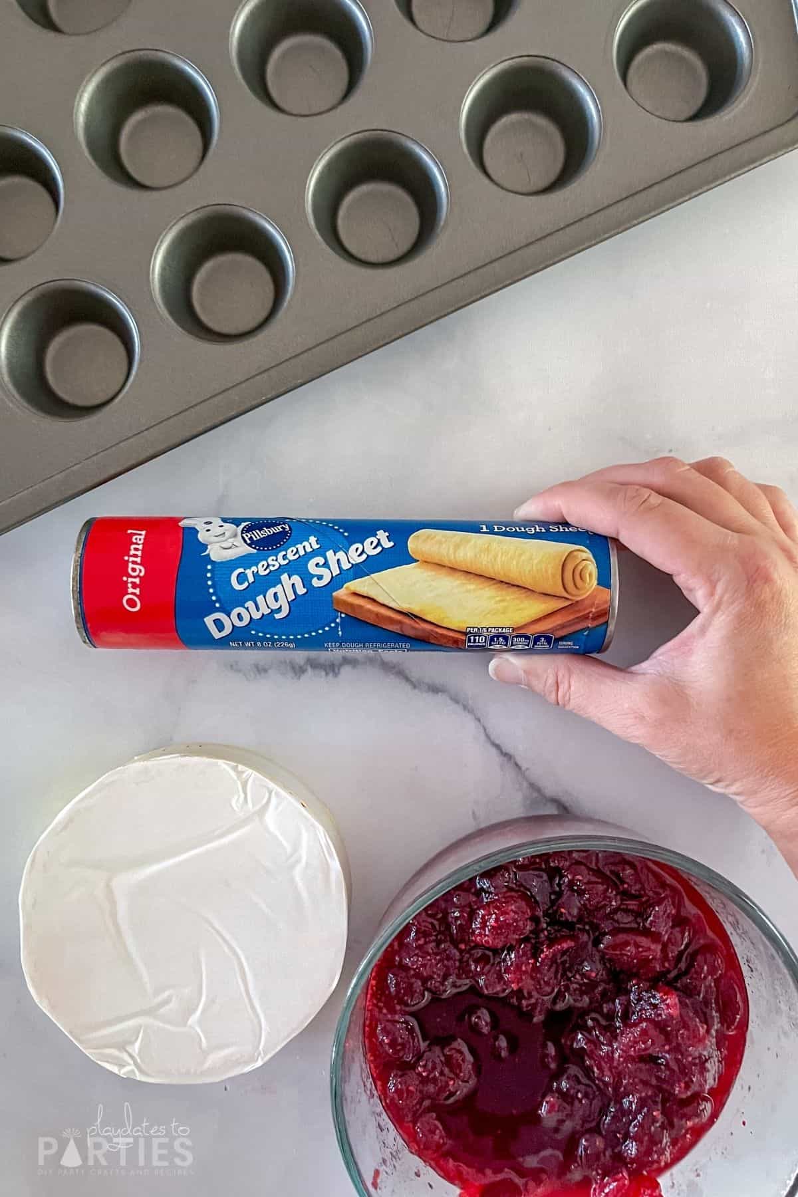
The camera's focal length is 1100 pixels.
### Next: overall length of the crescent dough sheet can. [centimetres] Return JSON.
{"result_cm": 18.9}

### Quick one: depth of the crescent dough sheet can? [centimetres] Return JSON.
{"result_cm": 38.5}

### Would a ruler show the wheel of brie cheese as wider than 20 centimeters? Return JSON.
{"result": false}

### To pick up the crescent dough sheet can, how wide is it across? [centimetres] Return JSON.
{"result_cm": 4.5}

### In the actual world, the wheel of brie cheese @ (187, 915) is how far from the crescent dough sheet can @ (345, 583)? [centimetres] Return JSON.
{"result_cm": 13.3}

